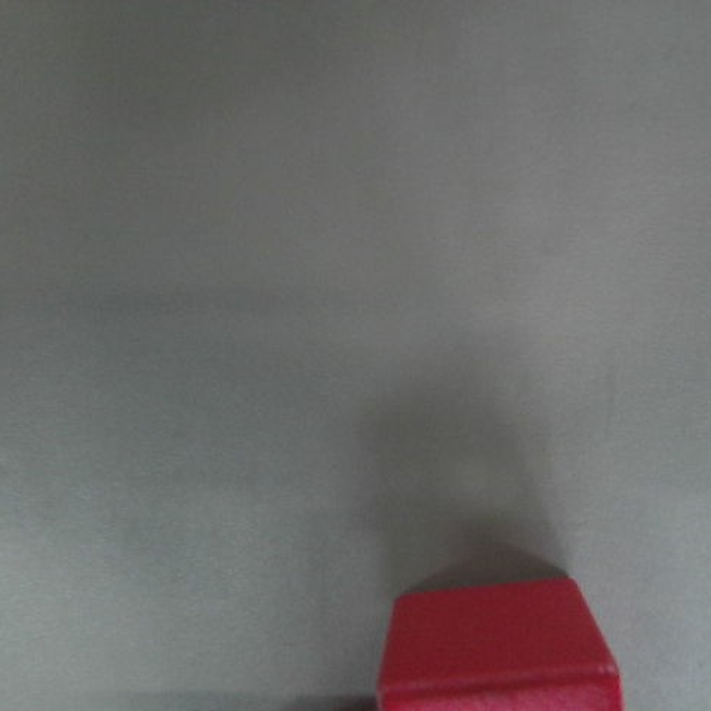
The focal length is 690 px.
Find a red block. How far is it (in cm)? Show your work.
Position in the image: (514, 645)
Opposite edges: (387, 644), (605, 644)
Size in the image = 605 - 387 = 218 px
Physical size ≈ 4.7 cm
Depth = focal length · physical size / size in the image = 690 · 4.7 / 218 = 14.9 cm
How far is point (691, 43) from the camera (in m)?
0.17
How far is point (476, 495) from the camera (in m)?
0.18
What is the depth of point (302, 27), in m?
0.17
